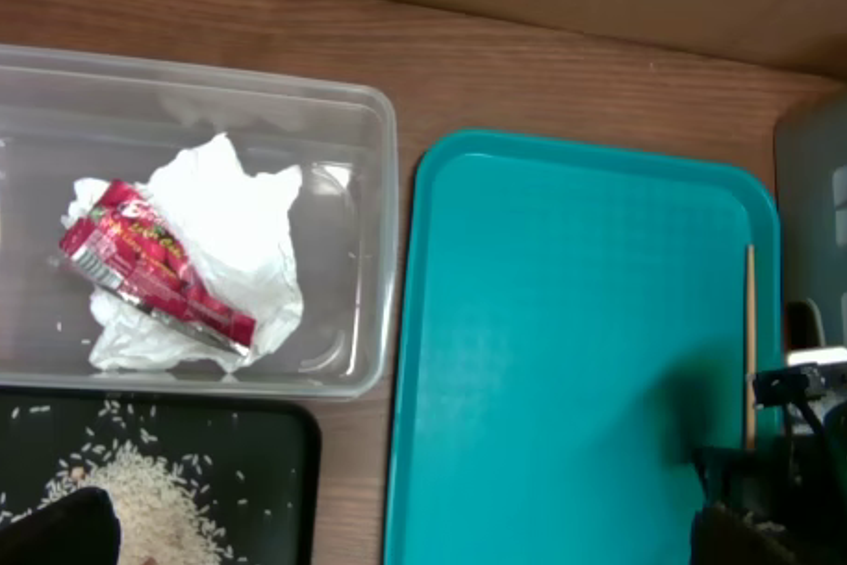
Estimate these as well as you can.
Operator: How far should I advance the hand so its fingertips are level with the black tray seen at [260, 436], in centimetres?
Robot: 27.0 cm along the approach axis.
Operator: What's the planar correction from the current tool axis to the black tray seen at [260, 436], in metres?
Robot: Move the gripper 0.103 m left and 0.194 m down.
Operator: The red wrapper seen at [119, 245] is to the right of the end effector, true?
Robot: no
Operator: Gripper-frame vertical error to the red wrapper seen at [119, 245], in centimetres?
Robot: Shift 5.8 cm down.
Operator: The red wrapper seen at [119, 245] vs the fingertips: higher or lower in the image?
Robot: In the image, the red wrapper seen at [119, 245] appears higher than the fingertips.
